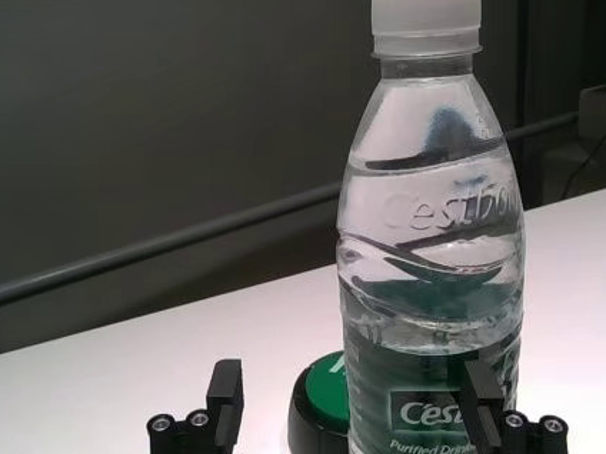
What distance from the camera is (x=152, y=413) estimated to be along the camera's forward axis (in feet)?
1.125

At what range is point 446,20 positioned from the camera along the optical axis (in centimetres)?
16.8

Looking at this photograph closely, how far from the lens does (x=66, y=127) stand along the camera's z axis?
81.4 cm

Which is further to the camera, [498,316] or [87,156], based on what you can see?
[87,156]

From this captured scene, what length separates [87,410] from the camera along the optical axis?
0.352 m

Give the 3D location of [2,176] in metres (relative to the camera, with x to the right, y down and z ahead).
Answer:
(-0.419, -0.071, 0.790)

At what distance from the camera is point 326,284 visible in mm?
473

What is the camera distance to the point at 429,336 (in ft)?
0.586

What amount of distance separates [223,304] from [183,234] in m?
0.362

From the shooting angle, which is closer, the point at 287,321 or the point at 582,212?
the point at 287,321

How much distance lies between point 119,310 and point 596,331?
776mm

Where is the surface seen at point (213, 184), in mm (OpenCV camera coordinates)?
(-152, -72, 964)

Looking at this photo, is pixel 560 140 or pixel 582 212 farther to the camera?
pixel 560 140

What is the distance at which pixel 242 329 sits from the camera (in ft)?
1.388

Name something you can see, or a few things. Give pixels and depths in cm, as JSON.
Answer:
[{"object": "bottle", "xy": [430, 256], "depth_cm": 17.4}]

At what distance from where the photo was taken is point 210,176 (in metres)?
0.955

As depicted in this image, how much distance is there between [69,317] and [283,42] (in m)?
0.575

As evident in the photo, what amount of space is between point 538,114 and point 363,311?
132.6 cm
